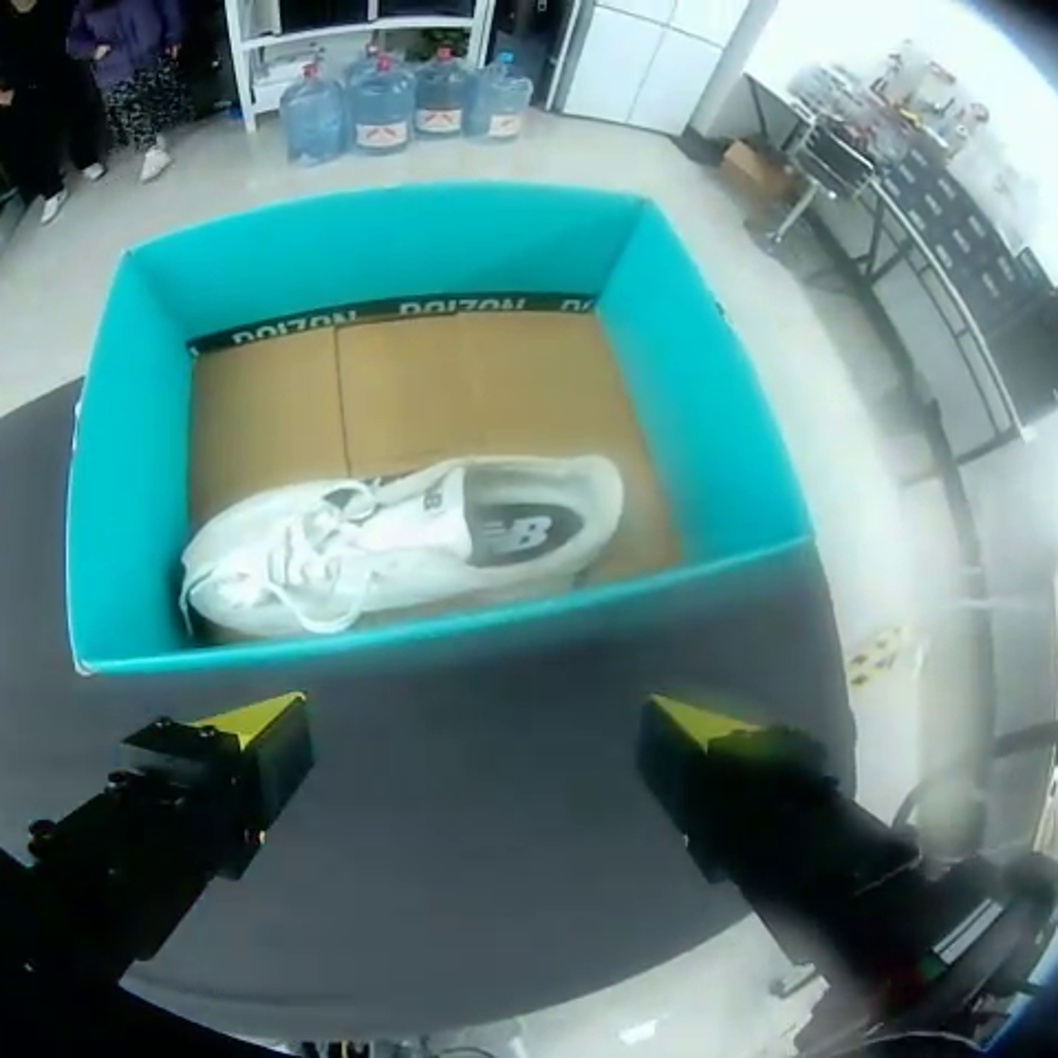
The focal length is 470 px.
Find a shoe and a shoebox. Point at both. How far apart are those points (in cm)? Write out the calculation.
Shoe: pixel (397, 541), depth ≈ 24.1 cm
Shoebox: pixel (455, 629), depth ≈ 18.7 cm
Offset in the image plane ≈ 4.8 cm
Depth offset = 24.1 - 18.7 = 5.4 cm
Distance = sqrt(offset in the image plane^2 + depth offset^2) = sqrt(4.8^2 + 5.4^2) = 7.2 cm
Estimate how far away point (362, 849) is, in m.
0.285
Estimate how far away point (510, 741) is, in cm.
32.1
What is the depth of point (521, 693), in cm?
33.1
